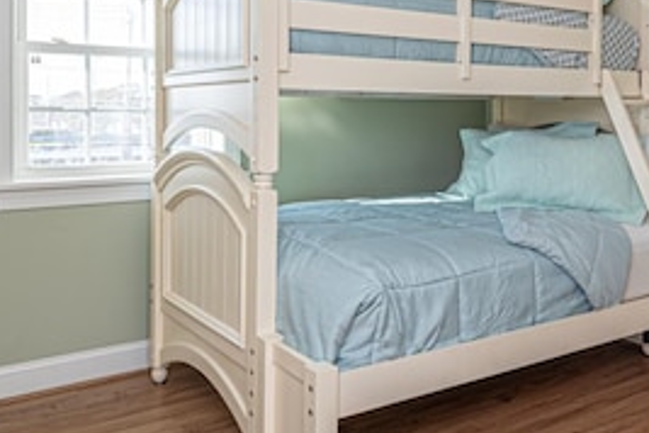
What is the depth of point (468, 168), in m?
3.373
